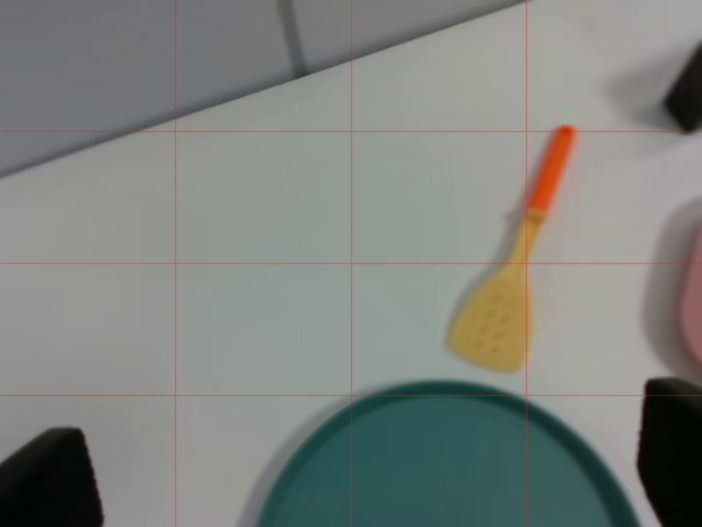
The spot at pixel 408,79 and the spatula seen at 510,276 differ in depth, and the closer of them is the spatula seen at 510,276.
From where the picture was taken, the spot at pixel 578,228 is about 18.1 in away.
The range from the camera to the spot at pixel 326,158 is 19.9 in.
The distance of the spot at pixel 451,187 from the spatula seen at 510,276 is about 3.2 in.
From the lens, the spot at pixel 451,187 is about 19.0 in away.
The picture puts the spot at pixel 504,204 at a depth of 18.6 in.
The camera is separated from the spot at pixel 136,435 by 17.1 in.
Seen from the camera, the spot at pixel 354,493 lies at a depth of 15.8 in.
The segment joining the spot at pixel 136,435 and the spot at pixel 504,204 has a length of 11.5 in.
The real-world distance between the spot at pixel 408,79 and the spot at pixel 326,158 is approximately 3.7 in.
